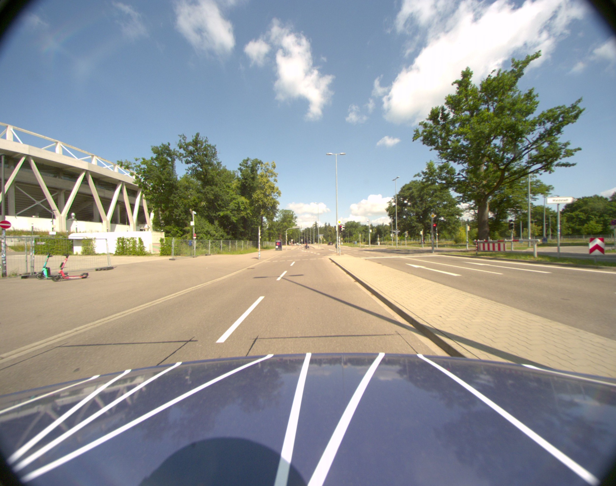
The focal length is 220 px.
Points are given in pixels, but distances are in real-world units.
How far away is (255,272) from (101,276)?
8.31 meters

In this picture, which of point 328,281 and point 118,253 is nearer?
point 328,281

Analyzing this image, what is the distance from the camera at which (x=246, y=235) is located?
51434 mm

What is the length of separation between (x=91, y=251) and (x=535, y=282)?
135 feet

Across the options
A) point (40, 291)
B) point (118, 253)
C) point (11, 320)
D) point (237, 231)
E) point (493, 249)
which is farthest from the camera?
point (237, 231)

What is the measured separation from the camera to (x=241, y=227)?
46.9 meters

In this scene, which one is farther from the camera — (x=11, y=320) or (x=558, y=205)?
(x=558, y=205)

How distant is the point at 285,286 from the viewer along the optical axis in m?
8.45

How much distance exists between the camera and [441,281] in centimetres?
829

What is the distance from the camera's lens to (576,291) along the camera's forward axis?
6.18 m

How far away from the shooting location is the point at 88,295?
7573 millimetres

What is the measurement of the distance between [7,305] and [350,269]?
12311 millimetres

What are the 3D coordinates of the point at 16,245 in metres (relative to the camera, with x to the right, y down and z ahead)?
(-50.83, 0.10, 37.61)

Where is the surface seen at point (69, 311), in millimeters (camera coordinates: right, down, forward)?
(-6479, 1780, 5833)

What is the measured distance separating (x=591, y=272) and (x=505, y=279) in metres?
4.44

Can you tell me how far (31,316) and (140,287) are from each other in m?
3.52

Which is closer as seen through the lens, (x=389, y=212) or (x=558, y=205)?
(x=558, y=205)

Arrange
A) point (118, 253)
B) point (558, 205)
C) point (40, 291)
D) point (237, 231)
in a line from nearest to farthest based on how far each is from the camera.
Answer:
point (40, 291) < point (558, 205) < point (118, 253) < point (237, 231)

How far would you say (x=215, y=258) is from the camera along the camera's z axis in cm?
2478

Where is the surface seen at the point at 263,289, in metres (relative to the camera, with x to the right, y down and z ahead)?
(-1.76, 1.67, 8.26)

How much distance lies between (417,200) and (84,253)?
69.0 meters

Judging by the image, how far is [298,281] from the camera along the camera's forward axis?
9.47 m

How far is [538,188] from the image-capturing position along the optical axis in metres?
33.7
